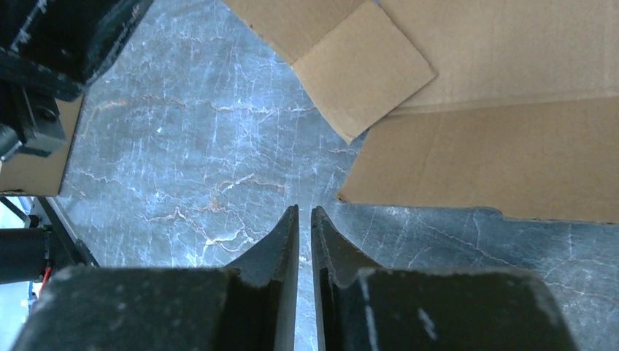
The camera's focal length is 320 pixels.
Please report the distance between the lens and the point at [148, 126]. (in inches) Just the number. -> 11.7
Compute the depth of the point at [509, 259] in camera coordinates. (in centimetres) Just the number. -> 12.4
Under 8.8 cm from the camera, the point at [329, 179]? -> nope
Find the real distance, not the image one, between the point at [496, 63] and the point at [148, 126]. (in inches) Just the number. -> 11.2
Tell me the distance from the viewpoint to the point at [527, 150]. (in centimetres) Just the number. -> 11.6
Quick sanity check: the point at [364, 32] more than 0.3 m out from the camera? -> nope
